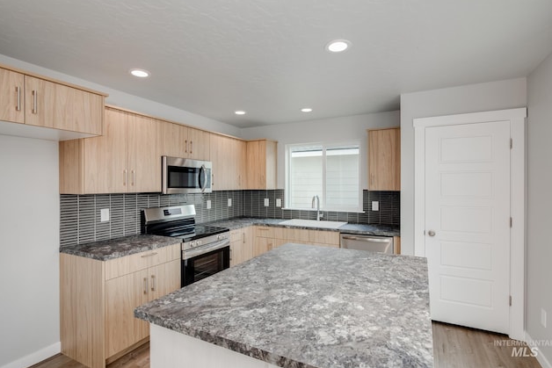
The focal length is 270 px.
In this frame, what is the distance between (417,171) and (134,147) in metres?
2.96

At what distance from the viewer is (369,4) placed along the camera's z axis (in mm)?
1462

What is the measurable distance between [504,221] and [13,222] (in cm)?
434

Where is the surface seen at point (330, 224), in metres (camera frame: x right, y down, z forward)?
(0.79, 0.58, 3.86)

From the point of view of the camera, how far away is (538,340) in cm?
225

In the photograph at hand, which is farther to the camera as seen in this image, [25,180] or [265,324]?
[25,180]

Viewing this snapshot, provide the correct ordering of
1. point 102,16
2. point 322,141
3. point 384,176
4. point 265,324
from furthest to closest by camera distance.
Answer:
point 322,141 > point 384,176 > point 102,16 > point 265,324

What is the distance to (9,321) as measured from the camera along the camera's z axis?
216 cm

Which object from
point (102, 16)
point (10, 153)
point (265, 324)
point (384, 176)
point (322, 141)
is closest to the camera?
point (265, 324)

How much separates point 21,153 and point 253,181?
2.76 m

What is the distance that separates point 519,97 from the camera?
99.3 inches

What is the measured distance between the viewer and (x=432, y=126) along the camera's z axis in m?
2.83

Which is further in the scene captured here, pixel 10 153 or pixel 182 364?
pixel 10 153

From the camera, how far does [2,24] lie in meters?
1.64

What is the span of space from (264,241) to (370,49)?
2.86 meters

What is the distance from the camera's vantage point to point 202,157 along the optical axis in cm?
352

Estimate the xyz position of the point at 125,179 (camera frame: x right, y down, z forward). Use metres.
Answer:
(-1.45, -0.04, 2.59)

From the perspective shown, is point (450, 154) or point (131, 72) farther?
point (450, 154)

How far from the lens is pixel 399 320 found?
105 centimetres

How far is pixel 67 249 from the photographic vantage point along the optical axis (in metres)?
2.38

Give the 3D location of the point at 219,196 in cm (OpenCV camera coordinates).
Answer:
(-91, 20, 431)

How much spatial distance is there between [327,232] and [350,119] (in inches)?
67.4

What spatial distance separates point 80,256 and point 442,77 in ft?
11.7
